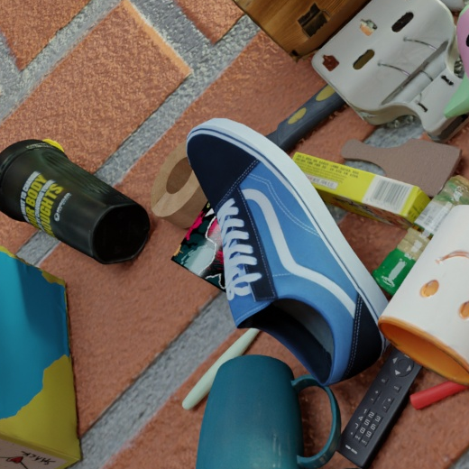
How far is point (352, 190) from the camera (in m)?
0.717
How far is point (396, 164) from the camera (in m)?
0.737
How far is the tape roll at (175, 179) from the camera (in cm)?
84.5
